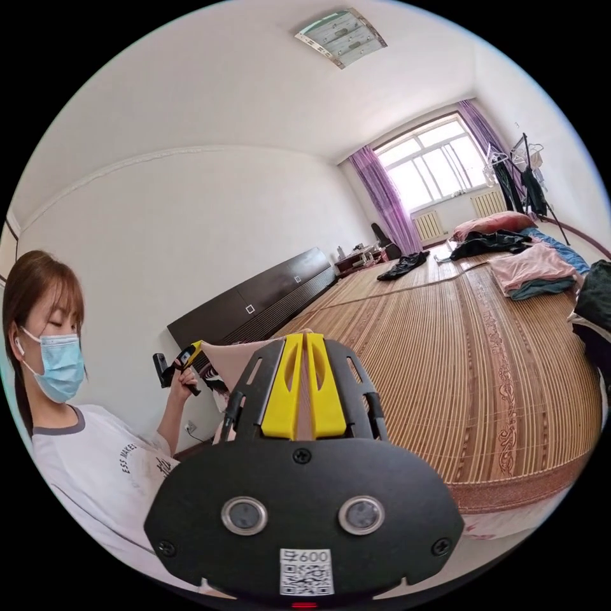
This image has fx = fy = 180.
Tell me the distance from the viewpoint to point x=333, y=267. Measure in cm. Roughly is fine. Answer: 273 cm, roughly.
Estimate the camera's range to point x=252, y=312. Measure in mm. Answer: Estimated at 1782 mm.
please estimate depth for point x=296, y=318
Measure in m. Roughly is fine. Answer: About 1.91 m from the camera.
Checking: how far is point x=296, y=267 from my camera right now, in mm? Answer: It's about 2246 mm away.
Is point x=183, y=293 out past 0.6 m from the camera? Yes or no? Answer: yes
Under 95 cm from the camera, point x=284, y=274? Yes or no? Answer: no
